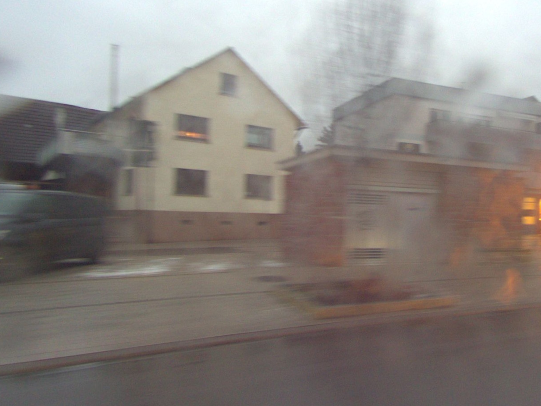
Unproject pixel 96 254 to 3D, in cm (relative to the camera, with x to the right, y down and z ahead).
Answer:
(-473, 138, 1280)

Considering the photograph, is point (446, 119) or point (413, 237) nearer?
point (413, 237)

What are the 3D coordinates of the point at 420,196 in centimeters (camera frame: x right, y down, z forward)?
(431, -16, 1213)

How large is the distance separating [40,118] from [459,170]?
110ft

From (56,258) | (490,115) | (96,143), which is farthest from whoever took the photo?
(490,115)

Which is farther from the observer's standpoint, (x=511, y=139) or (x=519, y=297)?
(x=511, y=139)

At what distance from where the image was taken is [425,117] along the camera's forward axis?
98.5ft

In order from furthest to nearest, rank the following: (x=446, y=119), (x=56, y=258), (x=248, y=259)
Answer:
(x=446, y=119), (x=56, y=258), (x=248, y=259)

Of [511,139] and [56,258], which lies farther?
[511,139]

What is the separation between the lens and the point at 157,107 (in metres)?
22.5

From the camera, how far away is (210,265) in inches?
419

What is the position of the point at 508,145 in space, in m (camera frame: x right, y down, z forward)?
(18.36, -4.25, 31.88)

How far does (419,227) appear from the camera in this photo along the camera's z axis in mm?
12187

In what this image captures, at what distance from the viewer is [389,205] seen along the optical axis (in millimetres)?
11882

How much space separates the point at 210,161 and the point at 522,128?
23.1 m

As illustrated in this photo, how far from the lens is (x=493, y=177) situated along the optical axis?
12.6m

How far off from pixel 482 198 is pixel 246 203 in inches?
569

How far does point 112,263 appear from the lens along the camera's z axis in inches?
456

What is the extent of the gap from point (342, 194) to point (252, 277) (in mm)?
3499

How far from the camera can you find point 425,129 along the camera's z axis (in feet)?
97.6

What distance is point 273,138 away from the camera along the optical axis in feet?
84.0

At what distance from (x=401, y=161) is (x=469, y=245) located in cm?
309

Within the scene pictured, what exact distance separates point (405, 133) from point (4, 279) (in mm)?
25872
